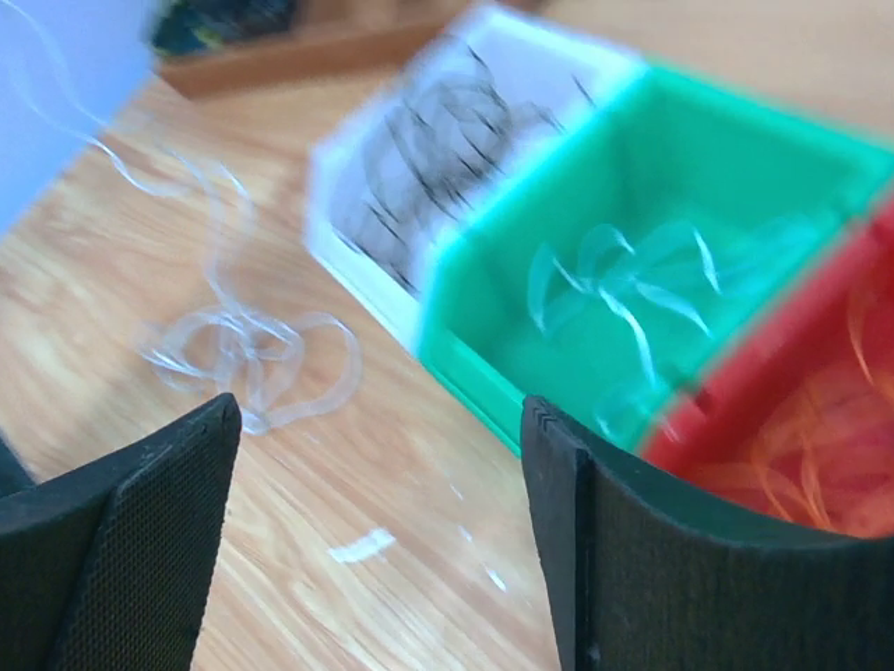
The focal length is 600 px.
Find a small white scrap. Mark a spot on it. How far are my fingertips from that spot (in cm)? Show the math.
Where the fingertips would meet: at (381, 411), depth ≈ 14.9 cm
Small white scrap: at (375, 541), depth ≈ 30.7 cm
Ahead = object depth - fingertip depth = 30.7 - 14.9 = 15.8 cm
Right of the fingertips ≈ -0.9 cm
Down from the fingertips ≈ 8.8 cm
Straight-line distance = √(ahead² + right² + down²) = √(15.8² + (-0.9)² + 8.8²) = 18.1 cm
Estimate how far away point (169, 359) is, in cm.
43.1
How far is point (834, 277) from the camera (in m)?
0.208
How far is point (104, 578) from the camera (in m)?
0.081
